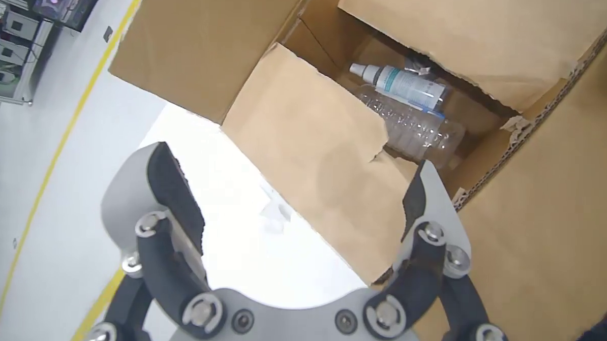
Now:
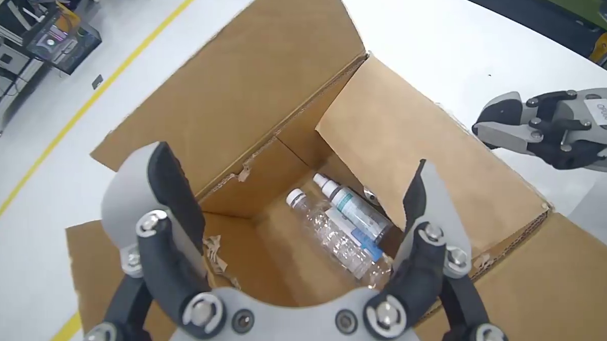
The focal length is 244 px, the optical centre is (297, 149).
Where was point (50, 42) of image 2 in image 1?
[54, 0]
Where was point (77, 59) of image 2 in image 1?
[84, 14]
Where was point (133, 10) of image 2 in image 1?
out of view
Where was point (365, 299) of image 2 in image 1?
on the gripper
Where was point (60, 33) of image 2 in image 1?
out of view
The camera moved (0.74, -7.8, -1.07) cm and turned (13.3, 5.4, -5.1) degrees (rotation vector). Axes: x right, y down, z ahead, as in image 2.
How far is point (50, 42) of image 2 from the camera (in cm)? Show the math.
In image 1: (54, 0)
Lens distortion: too large to triangulate
Estimated depth ≈ 191.0 cm
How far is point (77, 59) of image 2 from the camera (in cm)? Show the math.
In image 1: (84, 14)
Lens distortion: too large to triangulate
Estimated depth ≈ 208.0 cm
